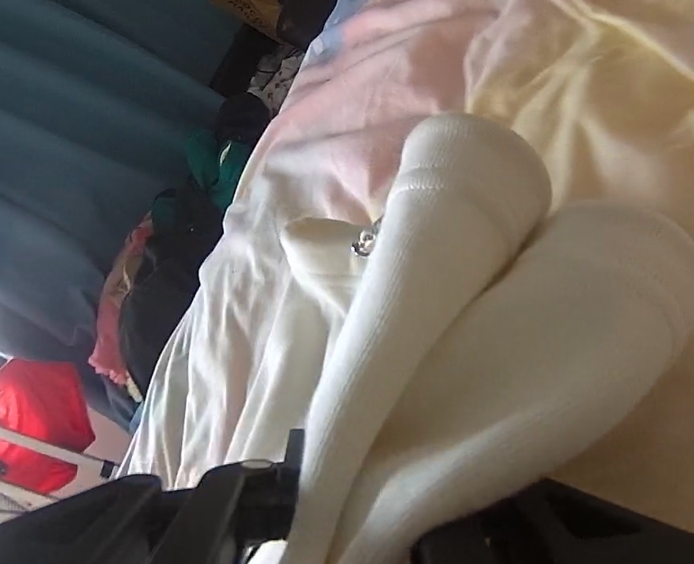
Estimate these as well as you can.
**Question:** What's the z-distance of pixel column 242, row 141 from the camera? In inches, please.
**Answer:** Looks like 41.1 in.

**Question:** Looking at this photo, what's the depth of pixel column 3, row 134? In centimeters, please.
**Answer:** Roughly 122.3 cm.

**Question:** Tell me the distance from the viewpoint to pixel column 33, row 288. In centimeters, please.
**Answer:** Looks like 128.5 cm.

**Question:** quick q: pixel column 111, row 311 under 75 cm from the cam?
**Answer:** No.

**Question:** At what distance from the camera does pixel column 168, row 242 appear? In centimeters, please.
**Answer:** I'd say 102.4 cm.

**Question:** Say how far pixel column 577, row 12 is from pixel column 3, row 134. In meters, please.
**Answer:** About 1.471 m apart.

